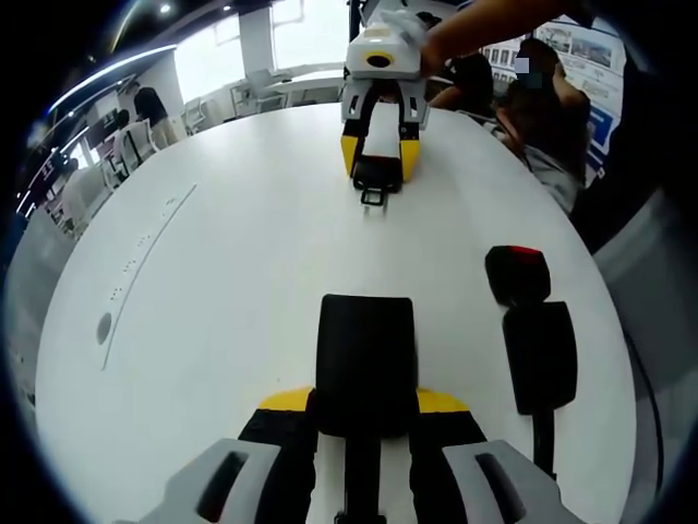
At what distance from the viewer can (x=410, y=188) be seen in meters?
0.238

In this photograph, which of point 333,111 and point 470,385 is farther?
point 333,111

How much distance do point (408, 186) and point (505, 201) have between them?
4.96 inches

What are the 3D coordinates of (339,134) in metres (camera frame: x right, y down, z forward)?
(-0.035, -0.250, 0.344)

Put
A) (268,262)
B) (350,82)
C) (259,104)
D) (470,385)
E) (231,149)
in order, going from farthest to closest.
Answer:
(259,104), (231,149), (350,82), (268,262), (470,385)

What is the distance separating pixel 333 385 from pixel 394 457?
60 millimetres

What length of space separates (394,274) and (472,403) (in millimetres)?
106

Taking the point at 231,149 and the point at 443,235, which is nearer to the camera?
the point at 443,235

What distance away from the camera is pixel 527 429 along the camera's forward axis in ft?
0.321

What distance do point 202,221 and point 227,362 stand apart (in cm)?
17.8

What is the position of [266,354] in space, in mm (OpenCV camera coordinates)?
(-60, 48, 135)

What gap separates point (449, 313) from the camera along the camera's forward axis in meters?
0.151

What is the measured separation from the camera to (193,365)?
12.6 centimetres

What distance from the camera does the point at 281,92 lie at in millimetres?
1437

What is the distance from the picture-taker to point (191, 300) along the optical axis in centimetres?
15.7

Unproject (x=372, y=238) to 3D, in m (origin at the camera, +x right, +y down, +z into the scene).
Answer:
(0.011, -0.034, 0.191)

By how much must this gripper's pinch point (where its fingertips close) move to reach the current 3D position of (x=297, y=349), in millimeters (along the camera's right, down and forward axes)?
(-43, -14, 22)

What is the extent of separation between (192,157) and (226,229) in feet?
1.190

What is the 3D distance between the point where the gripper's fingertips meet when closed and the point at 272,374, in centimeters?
5.9

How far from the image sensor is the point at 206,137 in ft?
1.516

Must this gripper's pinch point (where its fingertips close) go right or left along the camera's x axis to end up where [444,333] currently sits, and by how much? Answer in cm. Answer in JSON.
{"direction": "right", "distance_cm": 5.2}

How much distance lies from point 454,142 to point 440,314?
0.350 m

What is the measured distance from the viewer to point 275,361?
0.132 m

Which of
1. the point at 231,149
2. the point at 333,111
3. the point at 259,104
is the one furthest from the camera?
the point at 259,104

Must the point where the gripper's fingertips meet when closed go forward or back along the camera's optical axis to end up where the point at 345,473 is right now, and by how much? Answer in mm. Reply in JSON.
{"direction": "back", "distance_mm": 29}

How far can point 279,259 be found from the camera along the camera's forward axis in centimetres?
18.0

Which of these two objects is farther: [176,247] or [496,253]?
[176,247]
